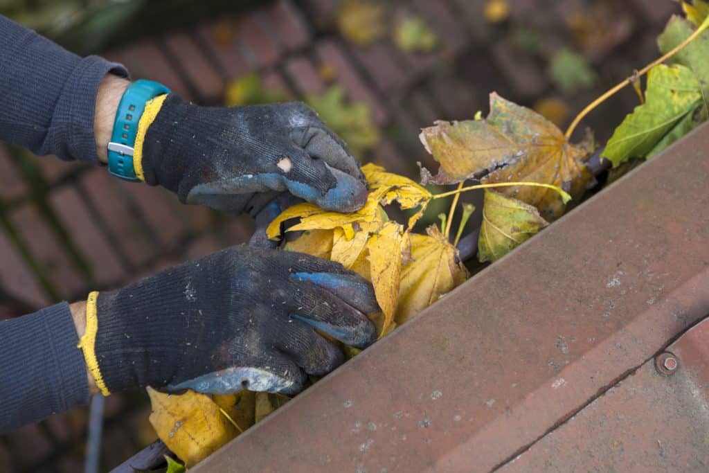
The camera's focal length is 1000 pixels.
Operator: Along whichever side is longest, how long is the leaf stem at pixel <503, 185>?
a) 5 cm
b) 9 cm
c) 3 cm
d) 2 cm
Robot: b
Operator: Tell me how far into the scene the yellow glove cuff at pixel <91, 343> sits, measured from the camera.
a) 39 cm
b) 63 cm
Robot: b
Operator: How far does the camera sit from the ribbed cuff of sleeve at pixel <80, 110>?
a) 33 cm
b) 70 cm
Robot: b
